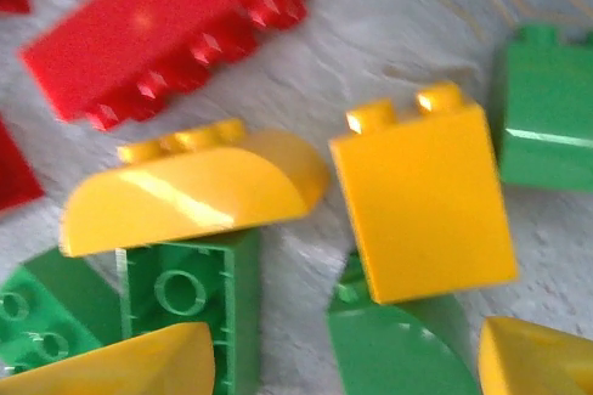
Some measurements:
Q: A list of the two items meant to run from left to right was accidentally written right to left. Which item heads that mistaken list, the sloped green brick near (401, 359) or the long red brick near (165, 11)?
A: the sloped green brick
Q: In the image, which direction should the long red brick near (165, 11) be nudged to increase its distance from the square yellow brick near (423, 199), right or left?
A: left
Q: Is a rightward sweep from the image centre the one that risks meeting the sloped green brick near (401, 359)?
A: yes
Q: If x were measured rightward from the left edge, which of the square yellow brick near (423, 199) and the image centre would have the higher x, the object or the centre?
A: the object
